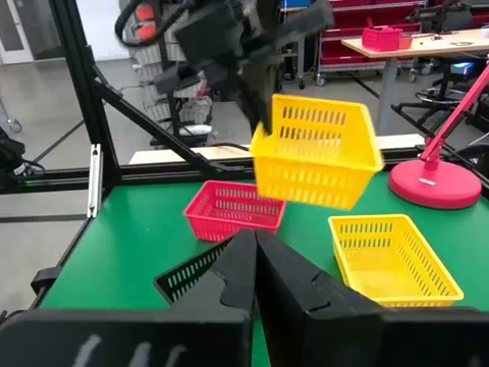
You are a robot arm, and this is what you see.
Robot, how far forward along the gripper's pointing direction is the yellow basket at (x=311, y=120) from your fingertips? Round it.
12 in.
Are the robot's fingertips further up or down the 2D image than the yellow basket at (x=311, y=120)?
Down.
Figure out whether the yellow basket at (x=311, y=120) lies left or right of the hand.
Right.
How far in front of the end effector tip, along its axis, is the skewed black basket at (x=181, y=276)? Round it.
10 in.
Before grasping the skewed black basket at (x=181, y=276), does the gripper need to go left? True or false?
True.
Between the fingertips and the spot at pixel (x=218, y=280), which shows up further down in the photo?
The spot at pixel (x=218, y=280).
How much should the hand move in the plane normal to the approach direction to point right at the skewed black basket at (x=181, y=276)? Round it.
2 in left and 8 in down.
